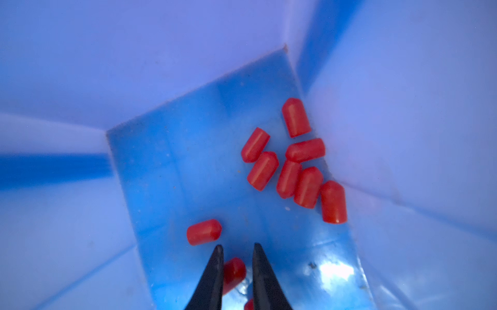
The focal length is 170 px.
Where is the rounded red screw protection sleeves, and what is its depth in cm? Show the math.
Pixel: (289, 179)
Edge pixels: (283, 198), (294, 162)
Apparent size = sqrt((294 - 283)**2 + (198 - 162)**2) = 38 px
Real size ~ 1.9 cm
Distance from the camera = focal length * real size / apparent size = 170 * 1.9 / 38 = 8.5 cm
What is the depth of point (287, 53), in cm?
9.9
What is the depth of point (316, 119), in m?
0.09
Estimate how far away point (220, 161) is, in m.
0.11
